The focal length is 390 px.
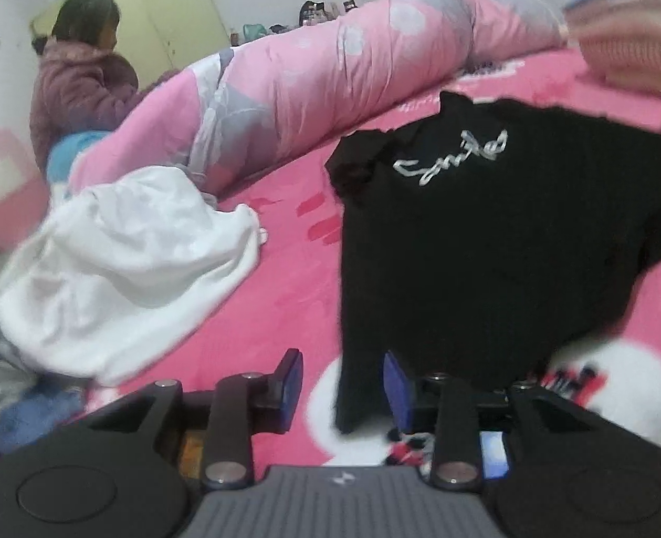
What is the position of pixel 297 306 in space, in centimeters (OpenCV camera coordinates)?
(-2.9, 3.3, 34.4)

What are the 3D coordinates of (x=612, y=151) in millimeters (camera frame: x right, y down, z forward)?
(308, -128, 332)

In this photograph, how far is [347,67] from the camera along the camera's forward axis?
2.284ft

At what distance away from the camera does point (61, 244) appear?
0.37 meters

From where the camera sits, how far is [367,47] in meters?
0.71

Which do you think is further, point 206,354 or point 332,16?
point 332,16

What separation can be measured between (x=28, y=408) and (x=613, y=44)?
1.00 meters

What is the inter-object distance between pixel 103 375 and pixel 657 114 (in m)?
0.79

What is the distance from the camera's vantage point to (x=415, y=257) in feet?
1.10

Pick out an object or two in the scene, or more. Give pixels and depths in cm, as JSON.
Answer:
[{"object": "rolled pink floral quilt", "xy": [313, 75], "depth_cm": 67.3}, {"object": "purple jacket", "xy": [77, 85], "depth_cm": 71.7}, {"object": "pink bed sheet", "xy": [287, 275], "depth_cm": 39.7}, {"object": "crumpled white garment", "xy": [129, 270], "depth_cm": 38.8}, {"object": "black T-shirt", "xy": [497, 243], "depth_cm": 30.9}]

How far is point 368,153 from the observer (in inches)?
21.45

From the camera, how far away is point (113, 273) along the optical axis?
385 millimetres

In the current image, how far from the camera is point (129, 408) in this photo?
79 millimetres

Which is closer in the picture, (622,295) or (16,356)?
(622,295)

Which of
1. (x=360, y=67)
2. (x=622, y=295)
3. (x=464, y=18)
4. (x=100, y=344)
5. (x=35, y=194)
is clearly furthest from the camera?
(x=35, y=194)

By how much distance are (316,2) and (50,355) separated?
8.617 ft

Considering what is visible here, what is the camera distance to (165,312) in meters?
0.39

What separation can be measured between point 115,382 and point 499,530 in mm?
384
